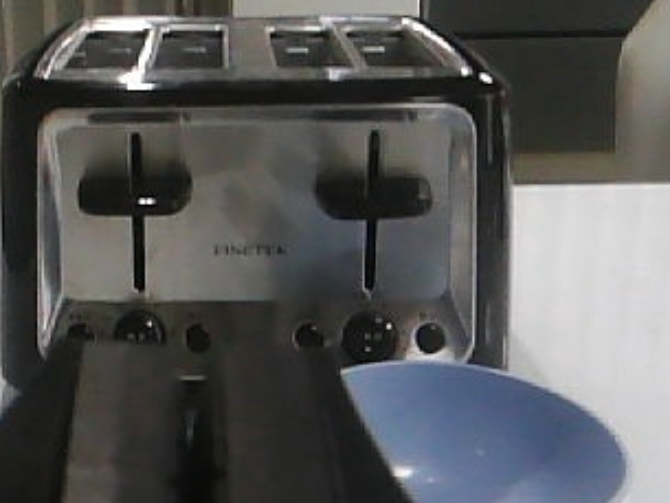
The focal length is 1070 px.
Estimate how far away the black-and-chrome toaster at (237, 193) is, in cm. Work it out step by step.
Actual size: about 24.7 cm
Endpoints: (2, 203), (509, 183)
Apparent size = sqrt((509 - 2)^2 + (203 - 183)^2) = 507 px
Distance = focal length * actual size / apparent size = 1070 * 24.7 / 507 = 52.1 cm
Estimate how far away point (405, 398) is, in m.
0.484
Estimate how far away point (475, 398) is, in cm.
47.9
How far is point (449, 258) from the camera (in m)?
0.531
